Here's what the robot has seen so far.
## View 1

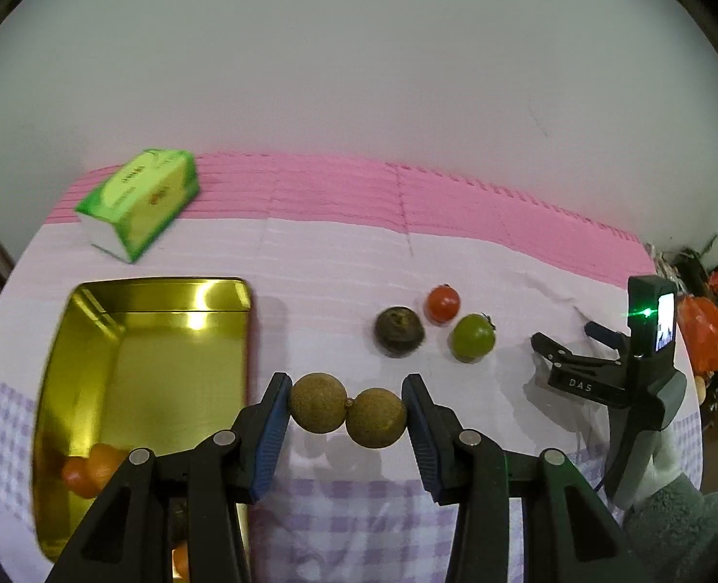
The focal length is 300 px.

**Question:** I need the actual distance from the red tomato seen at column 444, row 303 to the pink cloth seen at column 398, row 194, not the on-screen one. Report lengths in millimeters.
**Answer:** About 185 millimeters, straight-line.

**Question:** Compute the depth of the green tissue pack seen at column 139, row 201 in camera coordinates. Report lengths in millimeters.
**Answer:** Around 232 millimeters.

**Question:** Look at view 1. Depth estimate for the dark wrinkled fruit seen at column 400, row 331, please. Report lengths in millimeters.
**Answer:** Roughly 227 millimeters.

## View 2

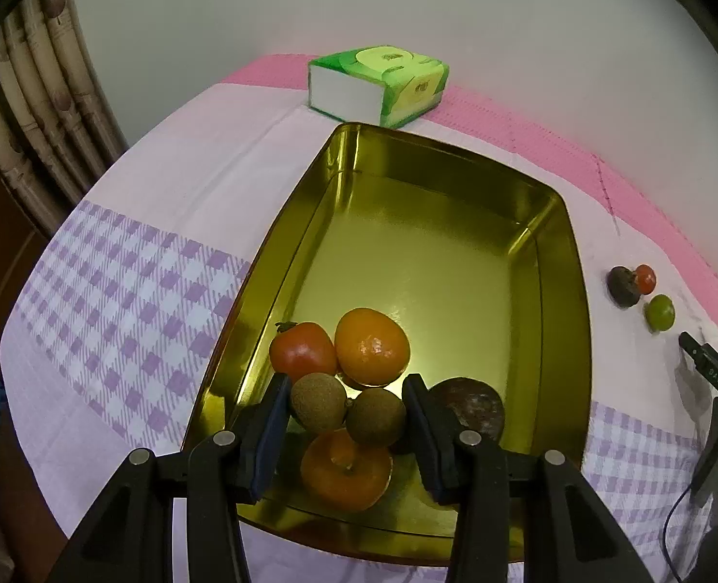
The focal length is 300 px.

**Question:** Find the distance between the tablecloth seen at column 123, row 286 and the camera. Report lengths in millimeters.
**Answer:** Close to 168 millimeters.

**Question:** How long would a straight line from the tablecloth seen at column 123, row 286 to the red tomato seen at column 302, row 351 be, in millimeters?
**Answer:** Approximately 153 millimeters.

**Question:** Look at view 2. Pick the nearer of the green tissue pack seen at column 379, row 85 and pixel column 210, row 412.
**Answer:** Pixel column 210, row 412, I think.

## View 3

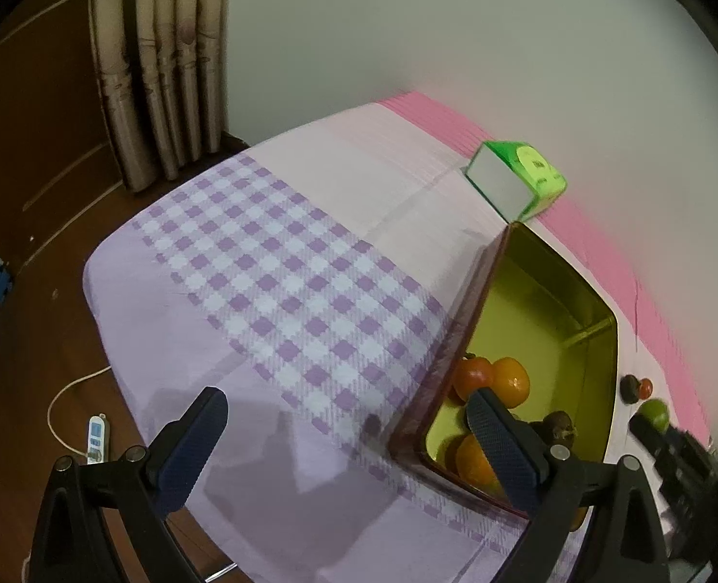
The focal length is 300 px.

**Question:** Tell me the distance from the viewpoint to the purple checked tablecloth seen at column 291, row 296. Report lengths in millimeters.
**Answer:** Approximately 217 millimeters.

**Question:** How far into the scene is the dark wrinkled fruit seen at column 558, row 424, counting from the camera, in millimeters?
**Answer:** Estimated at 170 millimeters.

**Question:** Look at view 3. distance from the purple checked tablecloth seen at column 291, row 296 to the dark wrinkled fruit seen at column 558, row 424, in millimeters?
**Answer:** 226 millimeters

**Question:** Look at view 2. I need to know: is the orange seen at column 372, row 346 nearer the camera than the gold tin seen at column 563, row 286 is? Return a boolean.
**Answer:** true

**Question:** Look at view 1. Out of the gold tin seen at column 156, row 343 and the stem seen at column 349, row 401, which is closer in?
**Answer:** The stem is in front.

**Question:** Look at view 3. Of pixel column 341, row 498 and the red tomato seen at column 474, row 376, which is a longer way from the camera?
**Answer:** The red tomato seen at column 474, row 376.

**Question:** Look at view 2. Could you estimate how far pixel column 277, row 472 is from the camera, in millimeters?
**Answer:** I'd estimate 129 millimeters.

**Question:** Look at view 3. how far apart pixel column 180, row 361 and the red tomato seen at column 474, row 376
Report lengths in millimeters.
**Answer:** The distance is about 204 millimeters.

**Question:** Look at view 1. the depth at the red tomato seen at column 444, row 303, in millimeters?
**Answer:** The camera is 253 millimeters from the red tomato seen at column 444, row 303.

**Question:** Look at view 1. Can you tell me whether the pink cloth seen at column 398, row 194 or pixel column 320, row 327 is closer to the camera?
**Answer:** Pixel column 320, row 327, by the look of it.

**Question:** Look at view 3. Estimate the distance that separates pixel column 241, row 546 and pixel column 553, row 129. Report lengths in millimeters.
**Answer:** Somewhere around 649 millimeters.

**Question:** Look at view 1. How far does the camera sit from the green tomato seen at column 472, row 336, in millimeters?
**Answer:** About 233 millimeters from the camera.

